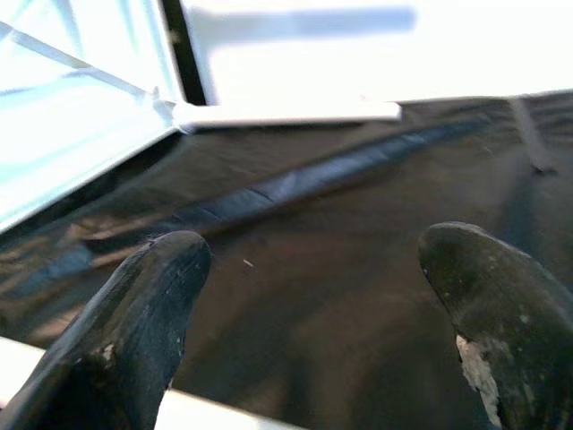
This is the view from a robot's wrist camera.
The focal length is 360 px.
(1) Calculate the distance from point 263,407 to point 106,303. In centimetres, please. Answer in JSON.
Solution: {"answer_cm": 13.6}
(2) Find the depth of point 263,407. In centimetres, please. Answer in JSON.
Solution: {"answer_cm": 17.3}
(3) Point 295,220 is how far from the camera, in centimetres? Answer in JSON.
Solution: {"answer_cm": 33.3}
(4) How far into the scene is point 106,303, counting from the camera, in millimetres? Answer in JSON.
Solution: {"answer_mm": 64}
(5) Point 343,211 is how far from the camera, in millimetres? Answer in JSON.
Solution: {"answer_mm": 331}
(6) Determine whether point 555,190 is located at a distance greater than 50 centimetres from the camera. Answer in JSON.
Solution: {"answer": false}
